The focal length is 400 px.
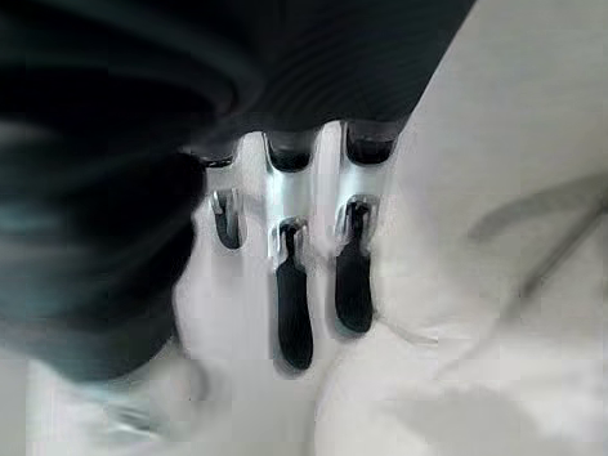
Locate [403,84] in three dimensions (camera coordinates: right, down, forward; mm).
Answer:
(17, -24, 76)

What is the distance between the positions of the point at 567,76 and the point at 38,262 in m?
0.291

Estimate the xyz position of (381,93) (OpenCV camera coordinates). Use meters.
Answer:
(0.013, -0.023, 0.075)

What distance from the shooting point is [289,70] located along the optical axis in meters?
0.064

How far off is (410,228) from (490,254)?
2.28 inches

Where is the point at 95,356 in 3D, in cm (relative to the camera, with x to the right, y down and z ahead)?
(-4.7, 2.9, 8.4)

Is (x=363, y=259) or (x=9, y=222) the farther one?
(x=363, y=259)

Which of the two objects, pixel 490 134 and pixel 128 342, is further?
pixel 490 134

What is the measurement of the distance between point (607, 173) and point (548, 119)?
59mm

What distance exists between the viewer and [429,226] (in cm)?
30.8

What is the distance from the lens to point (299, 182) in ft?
0.451

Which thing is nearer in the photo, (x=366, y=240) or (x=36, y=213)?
(x=36, y=213)

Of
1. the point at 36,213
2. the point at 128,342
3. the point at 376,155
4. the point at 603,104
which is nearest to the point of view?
the point at 36,213

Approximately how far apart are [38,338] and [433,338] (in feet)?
1.100

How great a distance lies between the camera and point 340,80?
0.069 metres

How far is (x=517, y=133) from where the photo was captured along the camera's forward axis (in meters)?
0.275

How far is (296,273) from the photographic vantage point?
0.513 feet

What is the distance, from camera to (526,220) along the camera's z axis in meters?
0.297

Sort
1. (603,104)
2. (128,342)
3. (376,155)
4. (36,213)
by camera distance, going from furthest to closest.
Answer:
(603,104) → (376,155) → (128,342) → (36,213)

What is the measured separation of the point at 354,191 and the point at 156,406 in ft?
0.327

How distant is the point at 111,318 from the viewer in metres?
0.074

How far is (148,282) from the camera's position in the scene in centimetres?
7.2

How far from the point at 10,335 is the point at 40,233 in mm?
43
